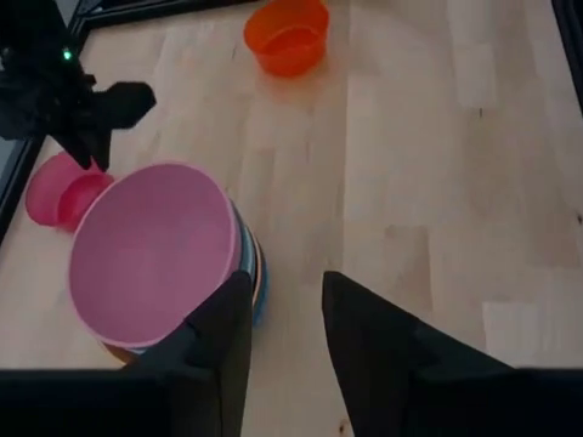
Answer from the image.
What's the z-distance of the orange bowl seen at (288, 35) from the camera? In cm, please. ~58.5 centimeters
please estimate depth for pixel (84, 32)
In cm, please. ~69.2 centimeters
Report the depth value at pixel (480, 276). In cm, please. ~39.4 centimeters
